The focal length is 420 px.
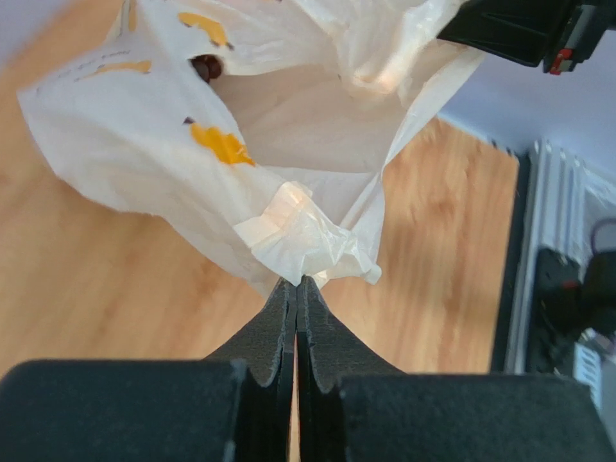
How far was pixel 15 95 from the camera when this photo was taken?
481mm

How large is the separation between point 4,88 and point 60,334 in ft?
0.997

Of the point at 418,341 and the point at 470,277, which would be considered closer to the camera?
the point at 418,341

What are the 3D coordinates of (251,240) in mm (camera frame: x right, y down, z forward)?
(-21, 4, 156)

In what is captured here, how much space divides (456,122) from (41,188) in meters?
0.616

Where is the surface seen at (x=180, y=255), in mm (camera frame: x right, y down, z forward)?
(-145, 28, 470)

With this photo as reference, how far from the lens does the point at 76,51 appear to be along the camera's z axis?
52.6 centimetres

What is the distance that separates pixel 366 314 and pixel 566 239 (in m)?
0.374

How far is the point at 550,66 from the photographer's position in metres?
0.290

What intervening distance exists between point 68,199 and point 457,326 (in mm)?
495

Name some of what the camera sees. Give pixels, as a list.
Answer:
- dark round fruit (204,69)
- bag (258,124)

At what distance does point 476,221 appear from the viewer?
2.025ft

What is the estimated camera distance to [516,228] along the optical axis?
641mm

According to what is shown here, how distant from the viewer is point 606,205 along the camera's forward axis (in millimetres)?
713

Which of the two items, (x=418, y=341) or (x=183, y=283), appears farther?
(x=418, y=341)

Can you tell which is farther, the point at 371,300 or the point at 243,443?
the point at 371,300

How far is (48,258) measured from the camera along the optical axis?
426 mm

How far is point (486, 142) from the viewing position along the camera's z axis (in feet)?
2.263
